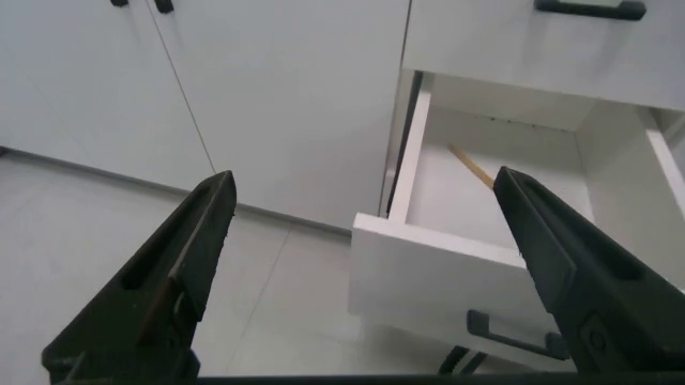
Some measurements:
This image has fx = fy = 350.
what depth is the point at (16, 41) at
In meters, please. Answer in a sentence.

Measured from the camera, the point at (16, 41) is 0.672 meters away.

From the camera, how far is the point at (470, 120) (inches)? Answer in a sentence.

The point at (470, 120) sits 27.2 inches from the camera.

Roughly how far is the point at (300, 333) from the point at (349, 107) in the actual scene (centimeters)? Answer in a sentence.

Measured in 3D, the distance from the point at (300, 333) to the point at (349, 107) is 53.2 centimeters.

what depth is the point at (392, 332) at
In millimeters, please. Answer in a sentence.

The z-distance from the camera to the point at (392, 332) is 808 millimeters.

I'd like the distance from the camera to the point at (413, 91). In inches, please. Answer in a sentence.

In camera coordinates, the point at (413, 91) has a depth of 21.0 inches.

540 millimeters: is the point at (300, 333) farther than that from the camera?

yes

